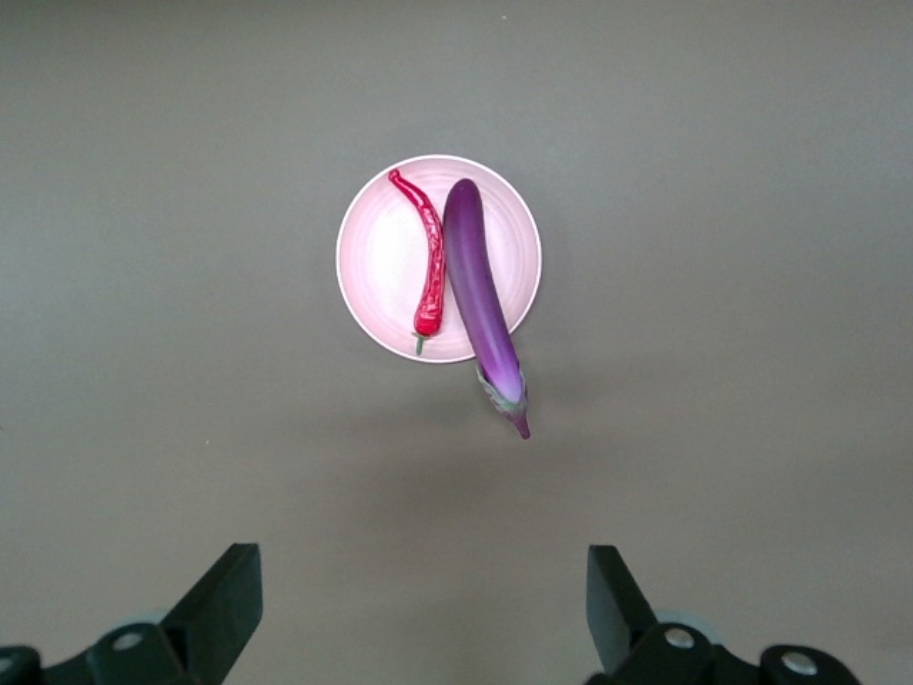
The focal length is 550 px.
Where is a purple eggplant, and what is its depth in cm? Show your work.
Pixel: (464, 214)
Opposite edges: (453, 187), (508, 419)
Apparent size = sqrt((508 - 453)^2 + (419 - 187)^2) = 238 px
Actual size: about 22.1 cm
Depth = focal length * actual size / apparent size = 550 * 22.1 / 238 = 51.1 cm
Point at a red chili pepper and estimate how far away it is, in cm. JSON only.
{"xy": [430, 313], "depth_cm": 54.0}
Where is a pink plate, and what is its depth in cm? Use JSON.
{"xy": [381, 246], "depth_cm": 54.4}
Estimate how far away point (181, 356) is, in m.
0.57
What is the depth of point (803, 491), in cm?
57.8
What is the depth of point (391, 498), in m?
0.59
